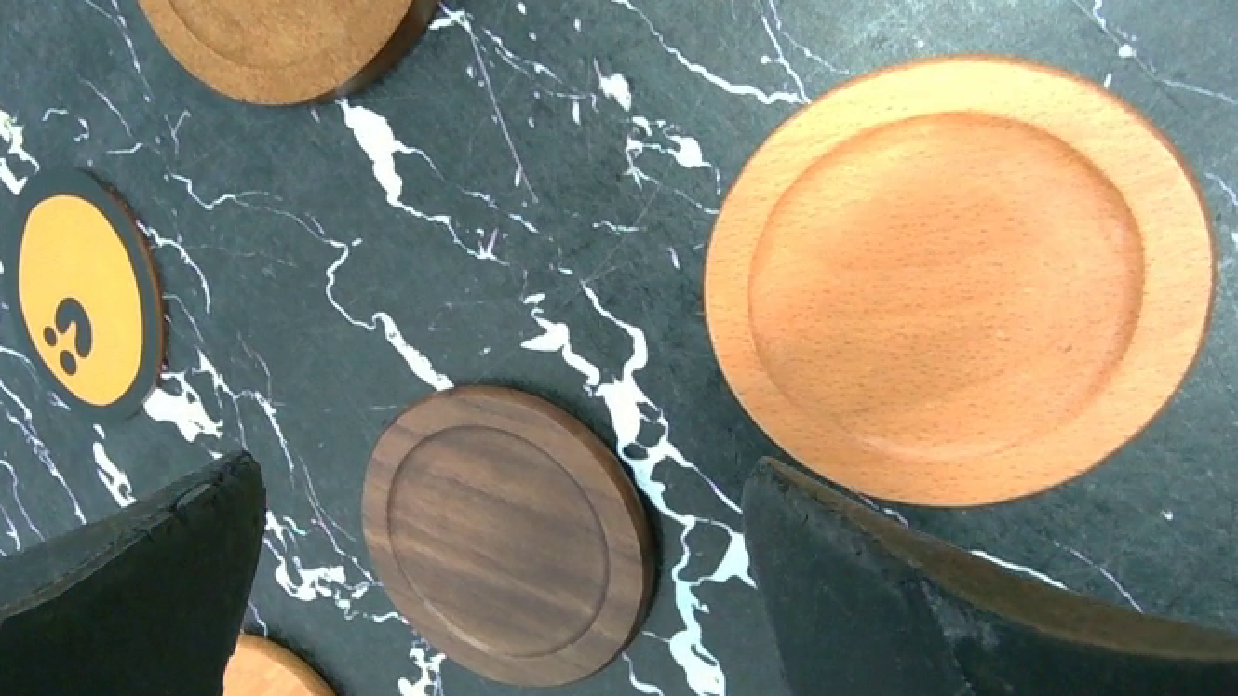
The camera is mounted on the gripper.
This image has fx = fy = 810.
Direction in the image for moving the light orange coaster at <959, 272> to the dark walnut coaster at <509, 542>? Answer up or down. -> Down
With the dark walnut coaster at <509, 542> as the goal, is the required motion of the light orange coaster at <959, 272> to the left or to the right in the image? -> Left
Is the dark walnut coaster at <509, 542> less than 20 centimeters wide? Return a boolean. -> True
